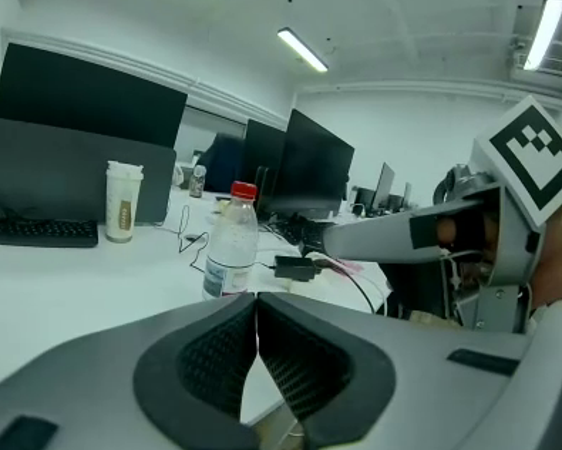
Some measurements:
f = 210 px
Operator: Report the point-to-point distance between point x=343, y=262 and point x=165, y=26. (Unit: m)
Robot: 3.63
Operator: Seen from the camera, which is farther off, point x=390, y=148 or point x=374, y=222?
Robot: point x=390, y=148
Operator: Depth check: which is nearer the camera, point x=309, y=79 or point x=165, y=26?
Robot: point x=165, y=26
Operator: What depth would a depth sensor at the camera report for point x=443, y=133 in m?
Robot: 2.87
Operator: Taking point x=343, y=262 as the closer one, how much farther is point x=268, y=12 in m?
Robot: 1.63
